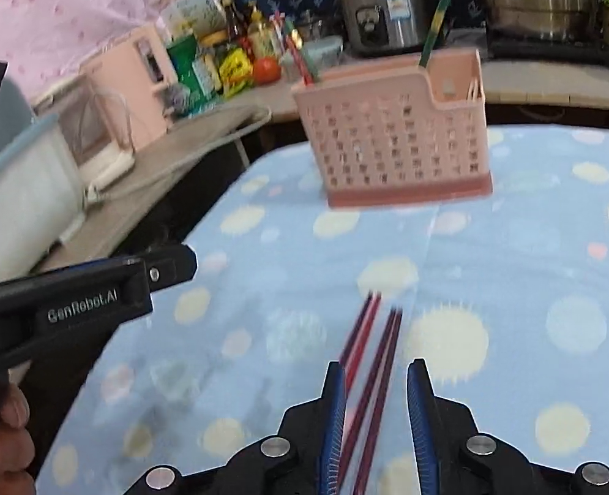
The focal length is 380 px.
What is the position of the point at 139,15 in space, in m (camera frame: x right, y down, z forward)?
(-0.510, -0.669, 0.874)

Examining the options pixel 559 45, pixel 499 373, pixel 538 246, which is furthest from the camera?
pixel 559 45

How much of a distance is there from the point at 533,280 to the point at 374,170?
198 mm

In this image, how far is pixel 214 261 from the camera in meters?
0.44

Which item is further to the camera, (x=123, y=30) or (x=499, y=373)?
(x=123, y=30)

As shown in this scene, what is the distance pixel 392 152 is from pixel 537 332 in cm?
22.4

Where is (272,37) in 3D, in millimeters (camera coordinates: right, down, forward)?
(-120, -625, 1012)

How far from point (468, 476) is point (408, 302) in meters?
0.23

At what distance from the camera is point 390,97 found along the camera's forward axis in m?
0.33

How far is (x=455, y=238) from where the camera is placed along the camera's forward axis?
328 millimetres

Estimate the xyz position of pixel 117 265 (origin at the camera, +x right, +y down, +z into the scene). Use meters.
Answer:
(-0.064, 0.005, 0.118)

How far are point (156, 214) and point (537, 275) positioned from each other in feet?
2.12

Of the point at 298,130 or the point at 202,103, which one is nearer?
the point at 298,130

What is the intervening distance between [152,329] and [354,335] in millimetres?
227

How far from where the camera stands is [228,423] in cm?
26.4

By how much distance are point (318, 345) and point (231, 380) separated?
0.08 m

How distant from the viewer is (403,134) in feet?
1.15

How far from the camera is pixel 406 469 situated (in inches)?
7.58

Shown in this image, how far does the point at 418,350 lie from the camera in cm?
25.5

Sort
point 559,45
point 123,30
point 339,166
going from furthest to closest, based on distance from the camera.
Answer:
point 123,30
point 559,45
point 339,166

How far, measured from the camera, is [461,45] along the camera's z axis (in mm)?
804

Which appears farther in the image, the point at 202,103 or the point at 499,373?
the point at 202,103

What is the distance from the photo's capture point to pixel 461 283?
0.29m
